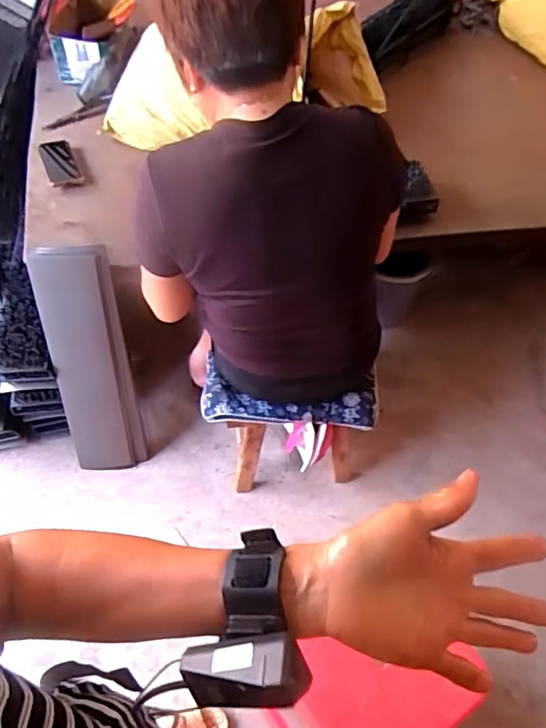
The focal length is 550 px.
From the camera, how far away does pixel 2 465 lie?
1460 millimetres

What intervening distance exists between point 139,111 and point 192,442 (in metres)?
0.822

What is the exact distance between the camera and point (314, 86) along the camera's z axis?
61.52 inches

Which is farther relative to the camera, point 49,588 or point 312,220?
point 312,220

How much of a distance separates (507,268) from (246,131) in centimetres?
139.3

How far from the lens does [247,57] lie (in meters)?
0.768

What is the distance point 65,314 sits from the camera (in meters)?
1.199

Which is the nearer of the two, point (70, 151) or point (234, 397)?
point (234, 397)

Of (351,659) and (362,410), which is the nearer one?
(351,659)

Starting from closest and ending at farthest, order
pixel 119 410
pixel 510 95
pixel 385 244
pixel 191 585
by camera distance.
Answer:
pixel 191 585
pixel 385 244
pixel 119 410
pixel 510 95

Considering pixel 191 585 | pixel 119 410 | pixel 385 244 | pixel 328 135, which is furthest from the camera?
pixel 119 410

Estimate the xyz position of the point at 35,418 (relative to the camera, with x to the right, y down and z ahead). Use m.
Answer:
(-0.601, 0.144, 1.373)

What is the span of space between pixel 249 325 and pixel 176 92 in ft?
2.240

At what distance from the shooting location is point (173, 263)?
92.9 centimetres

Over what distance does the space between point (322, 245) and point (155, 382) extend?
841 millimetres

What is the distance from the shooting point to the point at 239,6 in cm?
73.3

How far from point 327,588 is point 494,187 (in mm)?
1417

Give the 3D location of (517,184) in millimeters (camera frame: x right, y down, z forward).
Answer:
(627, -450, 1479)

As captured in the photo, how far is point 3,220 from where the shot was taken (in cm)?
155.9

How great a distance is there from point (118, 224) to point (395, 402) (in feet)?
3.011

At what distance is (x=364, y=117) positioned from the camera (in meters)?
0.876

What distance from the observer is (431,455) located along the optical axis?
1.538m

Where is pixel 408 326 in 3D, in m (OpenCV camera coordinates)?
(0.427, -0.108, 1.756)
